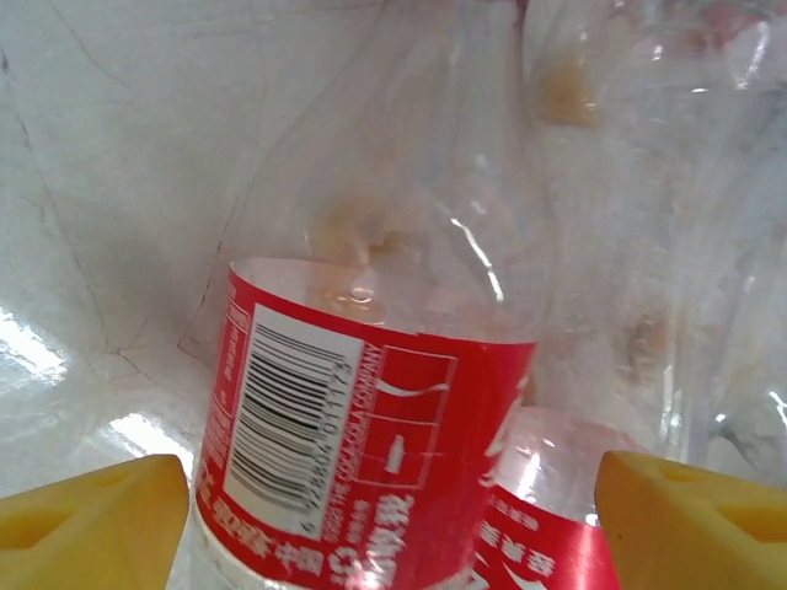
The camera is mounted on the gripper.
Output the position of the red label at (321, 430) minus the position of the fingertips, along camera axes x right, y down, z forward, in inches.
(-0.5, -0.5, -0.5)
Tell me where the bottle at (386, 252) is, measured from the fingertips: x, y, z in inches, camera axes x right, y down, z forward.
(0.0, -1.9, 1.5)
